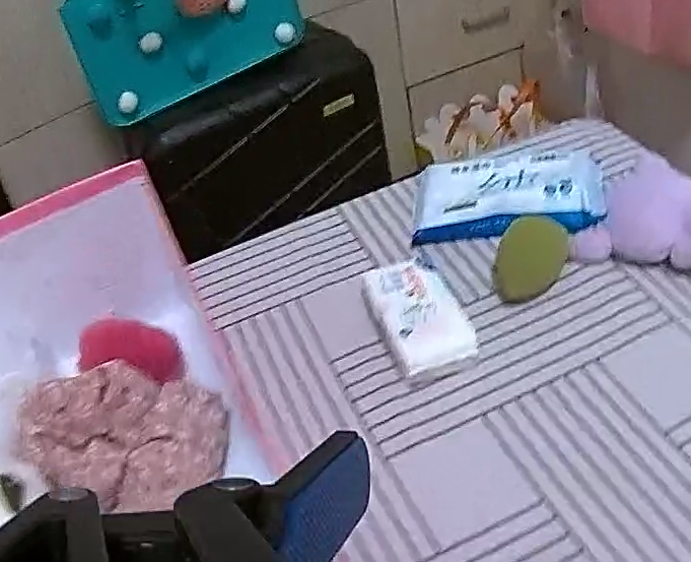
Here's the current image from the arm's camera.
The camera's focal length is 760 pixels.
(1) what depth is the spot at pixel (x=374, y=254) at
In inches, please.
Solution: around 19.3 in
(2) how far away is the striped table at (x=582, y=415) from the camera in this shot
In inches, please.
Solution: around 14.4 in
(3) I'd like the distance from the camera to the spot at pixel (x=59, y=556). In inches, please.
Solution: around 3.6 in
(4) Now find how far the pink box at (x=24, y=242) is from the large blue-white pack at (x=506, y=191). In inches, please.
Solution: around 11.9 in
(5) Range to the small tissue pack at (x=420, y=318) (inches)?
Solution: around 16.1 in
